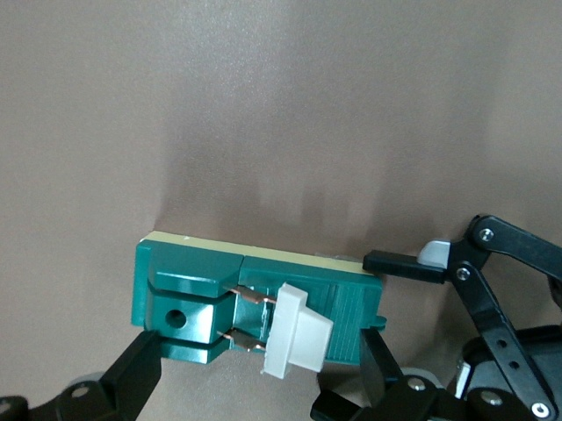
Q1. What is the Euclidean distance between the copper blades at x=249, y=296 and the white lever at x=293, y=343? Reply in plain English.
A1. I'd say 1.1 in.

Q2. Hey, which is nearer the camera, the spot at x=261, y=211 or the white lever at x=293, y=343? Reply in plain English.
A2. The white lever at x=293, y=343 is nearer the lens.

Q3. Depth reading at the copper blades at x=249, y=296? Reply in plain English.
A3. The camera is 5.8 in from the copper blades at x=249, y=296.

